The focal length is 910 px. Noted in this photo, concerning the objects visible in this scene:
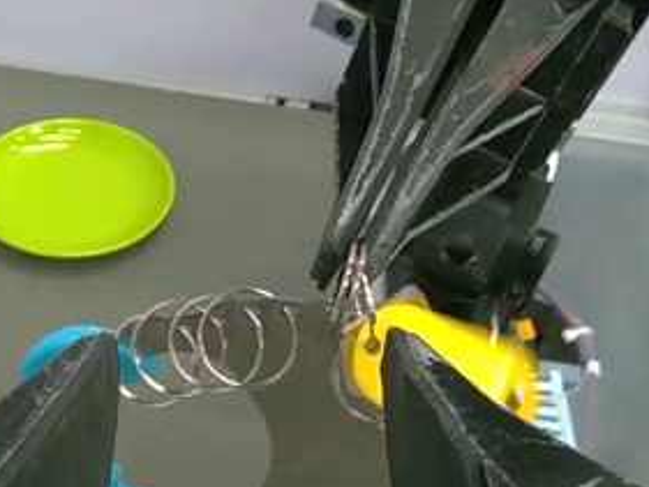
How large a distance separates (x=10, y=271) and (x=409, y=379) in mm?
527

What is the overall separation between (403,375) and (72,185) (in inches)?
22.48

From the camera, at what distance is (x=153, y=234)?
0.649 m

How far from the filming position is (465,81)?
19.6cm

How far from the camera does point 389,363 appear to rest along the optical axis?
145 mm

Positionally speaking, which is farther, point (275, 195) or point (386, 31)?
point (275, 195)

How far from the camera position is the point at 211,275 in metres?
0.630

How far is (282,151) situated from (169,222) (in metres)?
0.130

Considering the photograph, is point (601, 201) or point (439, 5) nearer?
point (439, 5)

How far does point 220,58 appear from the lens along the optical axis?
816 mm

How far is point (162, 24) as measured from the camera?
31.20 inches

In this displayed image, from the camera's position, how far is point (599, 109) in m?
0.845

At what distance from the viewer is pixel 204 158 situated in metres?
0.720

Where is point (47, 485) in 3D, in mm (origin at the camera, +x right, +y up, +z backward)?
(-31, -27, -98)

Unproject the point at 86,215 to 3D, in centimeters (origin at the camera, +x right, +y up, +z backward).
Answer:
(-17.3, 2.0, -64.3)

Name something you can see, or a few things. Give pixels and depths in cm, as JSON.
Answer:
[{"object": "green plate", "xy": [70, 185], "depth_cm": 66.2}]

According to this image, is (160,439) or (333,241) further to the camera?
(160,439)

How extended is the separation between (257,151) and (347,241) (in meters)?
0.553
